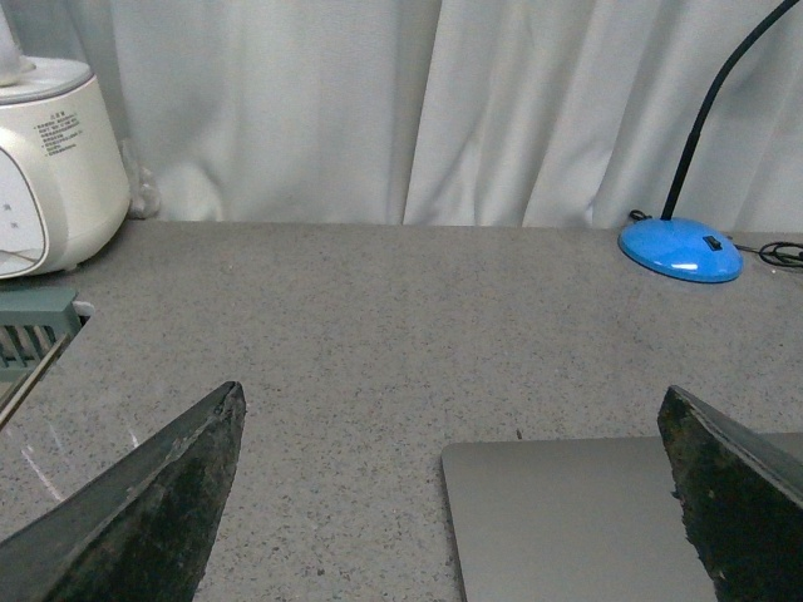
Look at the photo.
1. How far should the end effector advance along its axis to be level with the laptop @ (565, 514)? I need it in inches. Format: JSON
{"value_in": 4.8}
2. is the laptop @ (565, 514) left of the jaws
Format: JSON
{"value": false}
